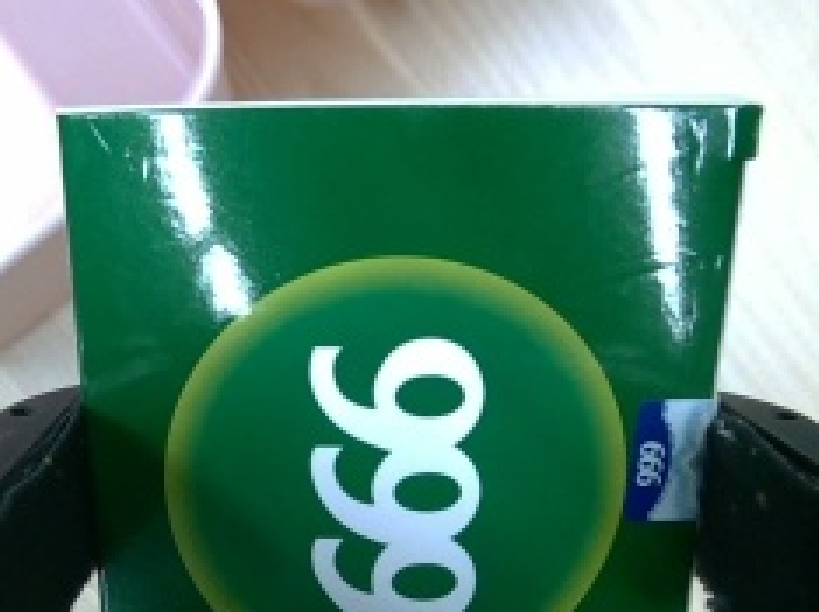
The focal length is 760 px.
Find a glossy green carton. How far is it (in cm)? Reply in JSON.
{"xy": [400, 288], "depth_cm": 8.2}
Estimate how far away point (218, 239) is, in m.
0.082
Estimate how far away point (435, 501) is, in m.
0.088
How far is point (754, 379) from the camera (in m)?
0.303
